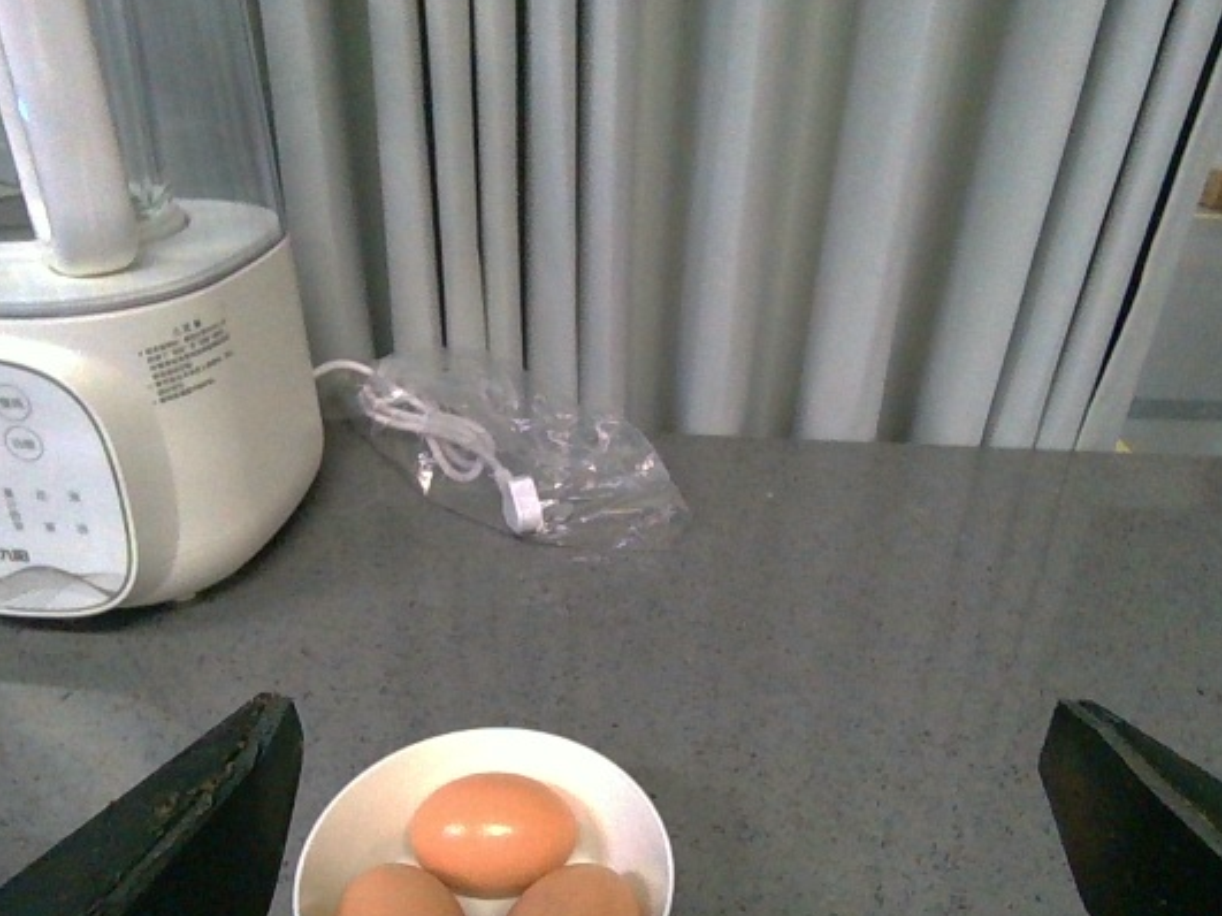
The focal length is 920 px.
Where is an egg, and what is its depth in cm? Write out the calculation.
Pixel: (491, 829)
Opposite edges: (434, 871), (553, 789)
Apparent size = √((553 − 434)² + (871 − 789)²) = 145 px
Physical size ≈ 4.9 cm
Depth = focal length × physical size ÷ apparent size = 920 × 4.9 ÷ 145 = 31.1 cm
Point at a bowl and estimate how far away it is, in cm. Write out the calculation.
Pixel: (357, 834)
Opposite edges: (293, 892), (673, 892)
Apparent size = 673 − 293 = 380 px
Physical size ≈ 11.7 cm
Depth = focal length × physical size ÷ apparent size = 920 × 11.7 ÷ 380 = 28.3 cm
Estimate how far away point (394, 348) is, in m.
0.647
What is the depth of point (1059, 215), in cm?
57.3
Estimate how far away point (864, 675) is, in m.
0.440
